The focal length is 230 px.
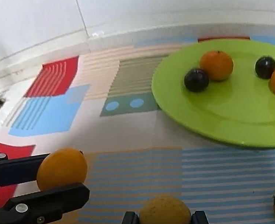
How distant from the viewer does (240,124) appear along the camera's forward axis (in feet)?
0.64

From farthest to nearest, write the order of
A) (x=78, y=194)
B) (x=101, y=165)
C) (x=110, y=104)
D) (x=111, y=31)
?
(x=111, y=31), (x=110, y=104), (x=101, y=165), (x=78, y=194)

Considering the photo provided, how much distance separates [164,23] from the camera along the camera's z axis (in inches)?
14.16

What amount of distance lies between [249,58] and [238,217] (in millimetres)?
232

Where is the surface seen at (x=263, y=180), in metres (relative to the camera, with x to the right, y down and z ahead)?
(0.101, 0.052, 0.156)

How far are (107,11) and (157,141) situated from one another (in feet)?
0.86

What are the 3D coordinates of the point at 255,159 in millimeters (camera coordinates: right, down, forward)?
(101, 38, 174)

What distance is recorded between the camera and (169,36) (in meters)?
0.36

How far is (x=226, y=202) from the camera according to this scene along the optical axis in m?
0.15

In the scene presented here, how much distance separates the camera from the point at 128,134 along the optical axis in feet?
0.77

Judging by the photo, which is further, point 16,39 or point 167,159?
point 16,39

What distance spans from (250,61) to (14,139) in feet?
1.12

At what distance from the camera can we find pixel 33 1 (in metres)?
0.36

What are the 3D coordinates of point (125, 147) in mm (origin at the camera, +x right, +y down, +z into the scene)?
(-12, 34, 221)

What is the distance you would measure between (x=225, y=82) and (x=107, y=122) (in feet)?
0.49

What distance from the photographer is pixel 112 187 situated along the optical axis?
0.19 m

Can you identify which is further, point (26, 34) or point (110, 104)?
point (26, 34)

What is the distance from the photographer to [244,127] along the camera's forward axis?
0.19 meters

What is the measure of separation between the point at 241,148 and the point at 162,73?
13.6 cm

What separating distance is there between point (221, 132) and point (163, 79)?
10.9 cm

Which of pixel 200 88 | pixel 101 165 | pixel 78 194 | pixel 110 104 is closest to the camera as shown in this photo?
pixel 78 194

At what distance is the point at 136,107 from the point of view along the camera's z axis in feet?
0.88
